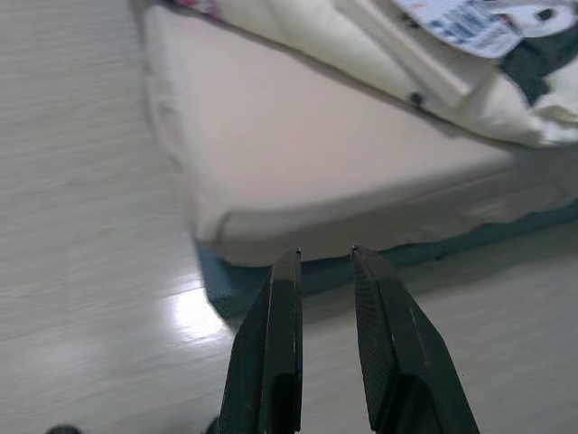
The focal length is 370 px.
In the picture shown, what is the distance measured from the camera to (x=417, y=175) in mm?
443

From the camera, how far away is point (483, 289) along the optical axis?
0.858m

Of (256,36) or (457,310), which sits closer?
(256,36)

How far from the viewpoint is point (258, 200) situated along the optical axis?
418mm

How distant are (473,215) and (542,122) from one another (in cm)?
15.2

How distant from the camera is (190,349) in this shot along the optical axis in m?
0.733

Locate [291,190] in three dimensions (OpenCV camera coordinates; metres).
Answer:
(0.001, -0.027, 0.426)

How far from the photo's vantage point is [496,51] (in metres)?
0.406

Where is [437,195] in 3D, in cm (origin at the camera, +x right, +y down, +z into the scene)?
(18.3, -2.2, 45.5)

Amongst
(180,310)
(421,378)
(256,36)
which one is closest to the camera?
(421,378)

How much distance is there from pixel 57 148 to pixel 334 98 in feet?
2.498

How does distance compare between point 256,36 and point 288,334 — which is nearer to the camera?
point 288,334

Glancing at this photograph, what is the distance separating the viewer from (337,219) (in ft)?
1.438

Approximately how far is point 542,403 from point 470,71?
783 mm

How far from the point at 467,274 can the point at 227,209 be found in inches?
26.86

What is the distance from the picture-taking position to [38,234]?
2.743ft

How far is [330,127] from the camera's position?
459 mm
